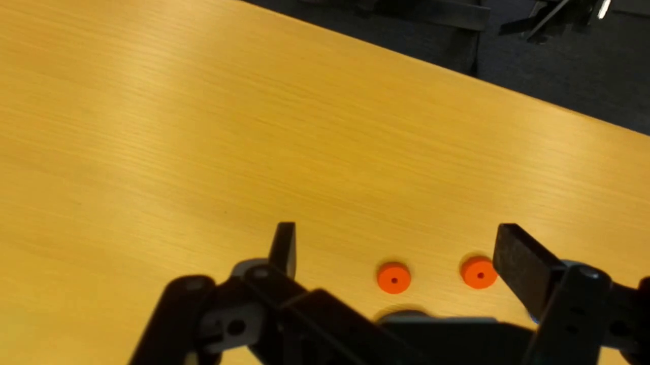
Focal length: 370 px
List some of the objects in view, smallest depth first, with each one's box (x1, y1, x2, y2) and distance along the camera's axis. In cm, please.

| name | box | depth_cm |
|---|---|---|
| orange round disc | [461, 257, 498, 289] | 40.6 |
| orange round disc | [377, 263, 411, 294] | 41.5 |

